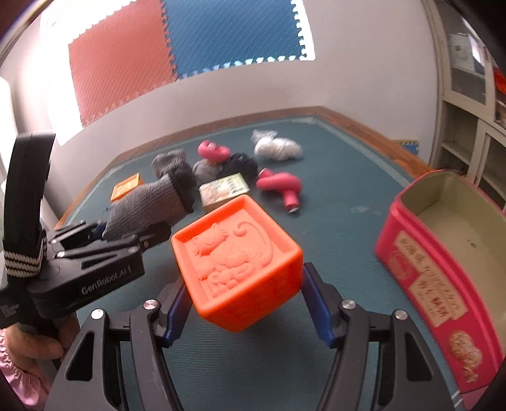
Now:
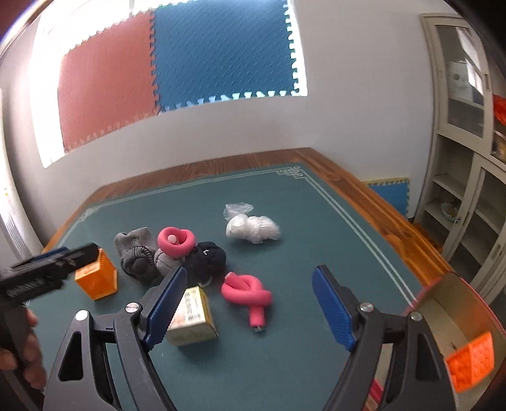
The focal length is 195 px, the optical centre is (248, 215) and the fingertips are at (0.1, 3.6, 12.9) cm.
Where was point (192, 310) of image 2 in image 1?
[236, 186]
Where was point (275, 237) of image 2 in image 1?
[297, 155]
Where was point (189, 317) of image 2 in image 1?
[233, 191]
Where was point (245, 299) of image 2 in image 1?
[279, 183]
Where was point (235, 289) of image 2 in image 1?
[270, 177]
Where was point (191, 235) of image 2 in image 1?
[226, 149]
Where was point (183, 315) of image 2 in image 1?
[227, 191]
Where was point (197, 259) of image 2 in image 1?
[233, 164]
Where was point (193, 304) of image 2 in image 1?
[235, 183]
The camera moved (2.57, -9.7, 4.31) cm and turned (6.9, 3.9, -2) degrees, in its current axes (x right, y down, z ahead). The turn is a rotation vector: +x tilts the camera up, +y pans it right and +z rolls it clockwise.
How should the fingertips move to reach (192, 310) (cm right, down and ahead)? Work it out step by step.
Same point in image 1: (236, 186)
Lens distortion: too large to triangulate
Estimated depth ≈ 16.6 cm
Right of the camera ≈ -5.4 cm
Down from the camera ≈ 9.1 cm
From the fingertips = (right, down, depth) - fingertips = (-5.4, 9.1, 16.6) - (0.1, 3.6, 12.9) = (-5.5, 5.5, 3.7) cm
Would closing now pinch that exact spot? no
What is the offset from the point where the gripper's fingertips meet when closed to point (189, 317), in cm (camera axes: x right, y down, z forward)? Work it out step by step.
Same point in image 1: (233, 191)
Lens distortion: too large to triangulate
Estimated depth ≈ 16.0 cm
Right of the camera ≈ -5.6 cm
Down from the camera ≈ 9.6 cm
From the fingertips = (right, down, depth) - fingertips = (-5.6, 9.6, 16.0) - (0.1, 3.6, 12.9) = (-5.7, 6.0, 3.1) cm
Would closing now pinch that exact spot? no
